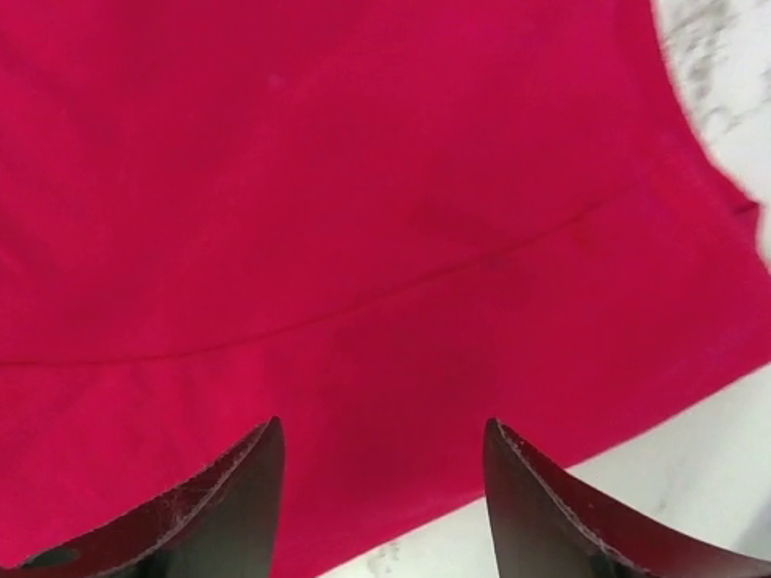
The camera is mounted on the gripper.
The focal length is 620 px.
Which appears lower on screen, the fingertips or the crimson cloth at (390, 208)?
The fingertips are lower in the image.
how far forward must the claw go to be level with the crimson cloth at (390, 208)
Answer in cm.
Something like 6.5 cm.
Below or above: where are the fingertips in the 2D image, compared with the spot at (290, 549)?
The fingertips appear above the spot at (290, 549) in the 2D image.
